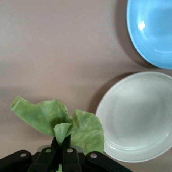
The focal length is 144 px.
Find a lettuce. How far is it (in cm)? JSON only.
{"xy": [59, 125], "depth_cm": 13.3}
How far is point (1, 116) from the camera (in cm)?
27.7
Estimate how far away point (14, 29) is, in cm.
23.9
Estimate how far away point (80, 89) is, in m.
0.278
